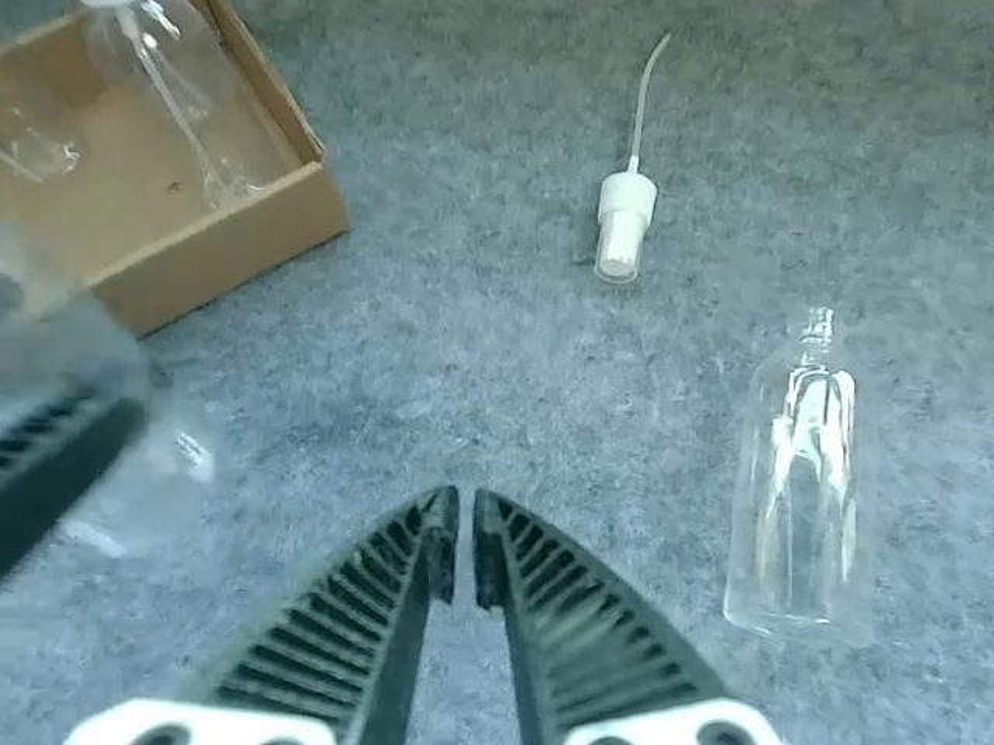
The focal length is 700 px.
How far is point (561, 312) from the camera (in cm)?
28.2
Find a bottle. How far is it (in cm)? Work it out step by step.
Location: (802, 503)
Edges: (796, 638), (806, 312)
Span in the image = √((806 − 796)² + (638 − 312)²) = 326 px
Real span ≈ 12.1 cm
Distance from the camera = focal length × real span ÷ span in the image = 700 × 12.1 ÷ 326 = 26.0 cm
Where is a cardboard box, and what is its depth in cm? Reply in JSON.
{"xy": [129, 224], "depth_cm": 31.5}
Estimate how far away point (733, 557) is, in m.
0.24
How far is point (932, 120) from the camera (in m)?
0.31
